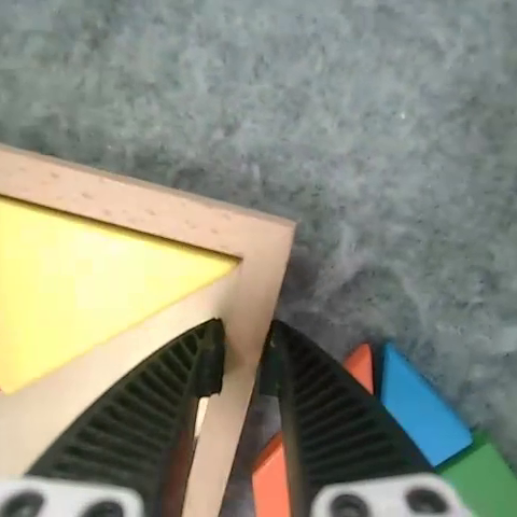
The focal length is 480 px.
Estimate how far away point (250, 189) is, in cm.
12.4
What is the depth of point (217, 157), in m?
0.122
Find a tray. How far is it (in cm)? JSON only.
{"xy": [82, 190], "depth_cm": 11.1}
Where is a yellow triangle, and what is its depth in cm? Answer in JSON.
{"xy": [61, 281], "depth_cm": 11.6}
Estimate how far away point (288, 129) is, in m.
0.121
